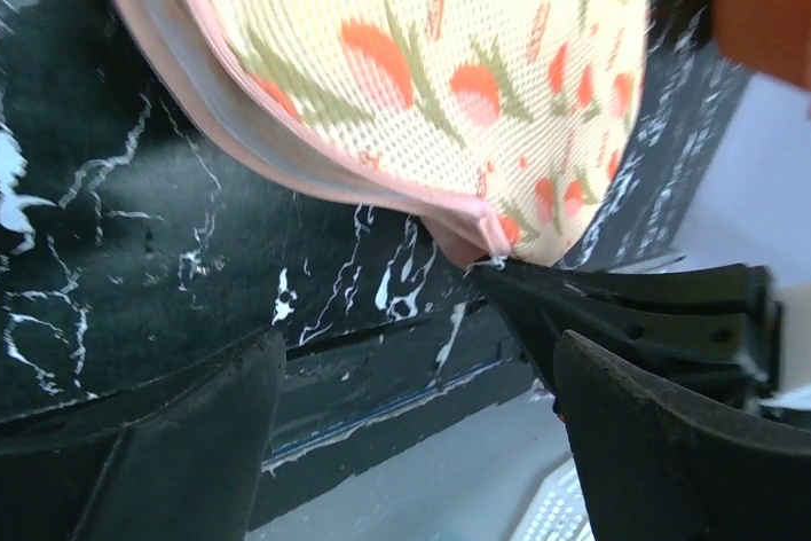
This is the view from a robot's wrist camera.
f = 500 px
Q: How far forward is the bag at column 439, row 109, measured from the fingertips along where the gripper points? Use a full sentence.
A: Looking down the gripper's axis, the fingertips are behind the bag at column 439, row 109 by 6.5 centimeters.
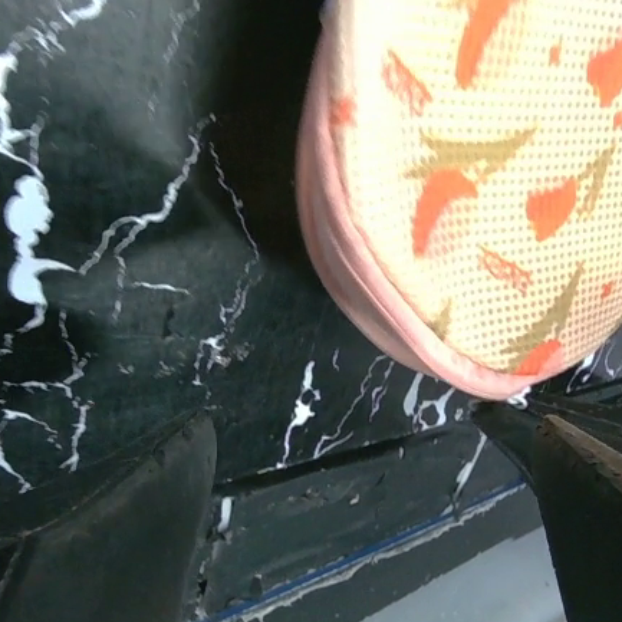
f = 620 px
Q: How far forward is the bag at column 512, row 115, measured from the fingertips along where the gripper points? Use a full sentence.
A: Looking down the gripper's axis, the fingertips are behind the bag at column 512, row 115 by 6.9 centimeters.
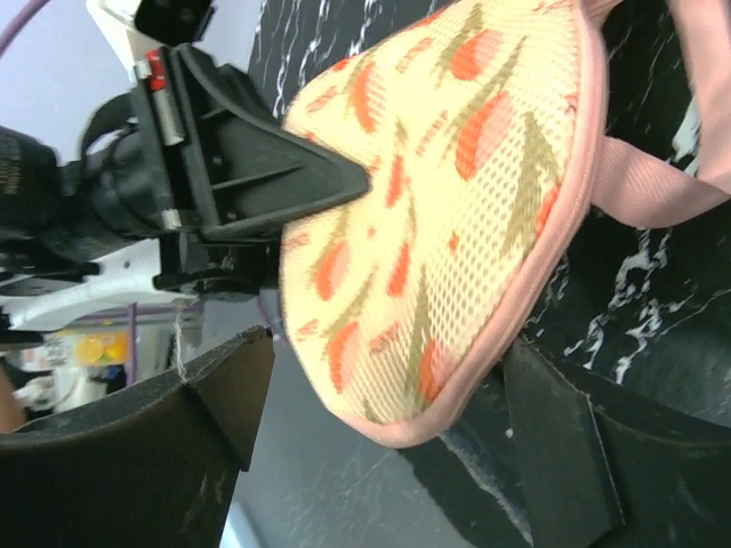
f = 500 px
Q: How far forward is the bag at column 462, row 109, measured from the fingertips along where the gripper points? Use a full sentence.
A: Looking down the gripper's axis, the fingertips are behind the bag at column 462, row 109 by 7.5 centimeters.
